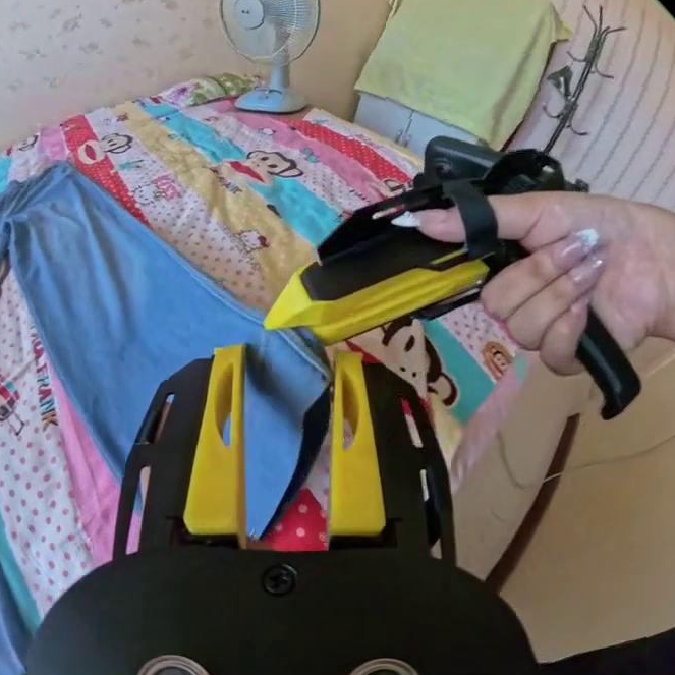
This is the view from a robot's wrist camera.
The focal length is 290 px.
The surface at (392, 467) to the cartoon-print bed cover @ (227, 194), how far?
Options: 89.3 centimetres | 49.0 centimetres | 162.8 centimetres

49.0 centimetres

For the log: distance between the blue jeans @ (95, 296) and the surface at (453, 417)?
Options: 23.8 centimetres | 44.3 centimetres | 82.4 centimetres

44.3 centimetres

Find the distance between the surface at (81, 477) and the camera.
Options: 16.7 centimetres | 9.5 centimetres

16.7 centimetres

